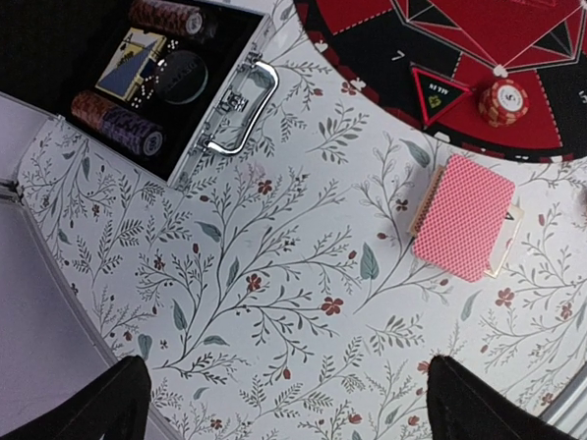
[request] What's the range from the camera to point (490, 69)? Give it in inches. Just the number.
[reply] 10.9
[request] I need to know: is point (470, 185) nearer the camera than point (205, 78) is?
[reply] Yes
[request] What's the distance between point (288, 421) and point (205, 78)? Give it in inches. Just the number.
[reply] 14.2
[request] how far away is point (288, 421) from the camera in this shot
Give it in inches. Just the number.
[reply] 11.4
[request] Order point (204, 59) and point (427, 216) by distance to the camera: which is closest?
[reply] point (427, 216)
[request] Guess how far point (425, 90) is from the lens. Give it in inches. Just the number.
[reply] 11.3
